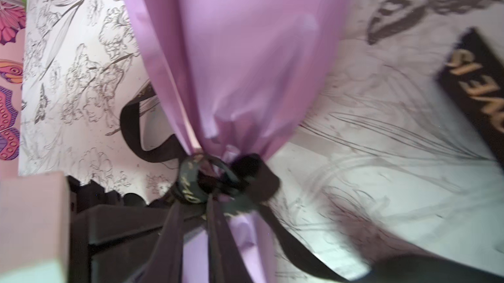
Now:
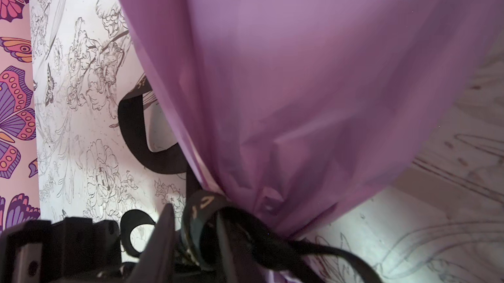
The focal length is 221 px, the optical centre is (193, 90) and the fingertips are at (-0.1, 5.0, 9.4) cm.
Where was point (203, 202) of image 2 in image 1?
[195, 158]
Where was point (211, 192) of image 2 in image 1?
[196, 153]
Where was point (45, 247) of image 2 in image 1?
[74, 197]
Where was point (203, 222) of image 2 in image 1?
[197, 168]
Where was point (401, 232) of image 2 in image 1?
[308, 175]
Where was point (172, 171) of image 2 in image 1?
[163, 162]
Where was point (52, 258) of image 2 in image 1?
[82, 205]
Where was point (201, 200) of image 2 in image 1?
[194, 158]
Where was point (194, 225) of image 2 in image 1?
[190, 172]
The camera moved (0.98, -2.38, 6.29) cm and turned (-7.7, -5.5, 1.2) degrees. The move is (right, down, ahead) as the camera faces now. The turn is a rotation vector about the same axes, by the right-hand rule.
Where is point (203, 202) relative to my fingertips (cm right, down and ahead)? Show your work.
Match in image 1: (195, 158)
Lens distortion: small
Corrected for the turn = (195, 158) rotated by (7.7, 5.5, -1.2) degrees = (217, 127)
Shift in y = 127 - 202 = -75 px
Pixels from centre = 127 - 90 = 37 px
Depth = (focal length * move down - pixels from centre * move ahead) / shift = (221 * (-2.38) - 37 * 6.29) / (-75) = (-525.98 - 232.73) / (-75) = -758.71 / (-75) = 10.1 cm
Right of the camera ~ 0.5 cm
Down from the camera ~ 4.8 cm
Offset = (right, down, depth) - fingertips = (0.5, 4.8, 10.1) - (-0.1, 5.0, 9.4) = (0.6, -0.2, 0.7) cm
Between the fingers? maybe
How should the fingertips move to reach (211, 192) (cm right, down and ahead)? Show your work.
Match in image 1: (196, 153)
Lens distortion: small
Corrected for the turn = (196, 153) rotated by (7.7, 5.5, -1.2) degrees = (218, 122)
Shift in y = 122 - 192 = -70 px
Pixels from centre = 122 - 90 = 32 px
Depth = (focal length * move down - pixels from centre * move ahead) / shift = (221 * (-2.38) - 32 * 6.29) / (-70) = (-525.98 - 201.28) / (-70) = -727.26 / (-70) = 10.4 cm
Right of the camera ~ 0.8 cm
Down from the camera ~ 4.5 cm
Offset = (right, down, depth) - fingertips = (0.8, 4.5, 10.4) - (-0.1, 5.0, 9.4) = (0.9, -0.5, 1.0) cm
Between the fingers? maybe
